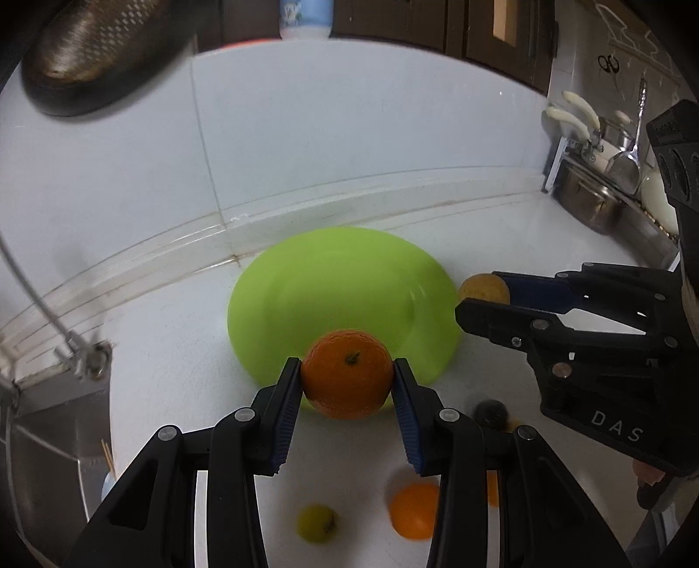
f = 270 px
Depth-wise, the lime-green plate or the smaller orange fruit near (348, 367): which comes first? smaller orange fruit
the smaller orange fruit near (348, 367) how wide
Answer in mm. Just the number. 36
